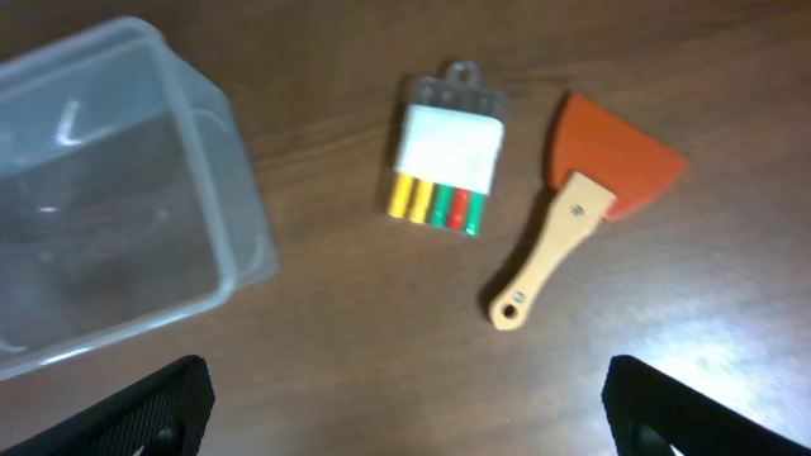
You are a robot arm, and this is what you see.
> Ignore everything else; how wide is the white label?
approximately 70 millimeters
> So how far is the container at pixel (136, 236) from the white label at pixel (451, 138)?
approximately 283 millimeters
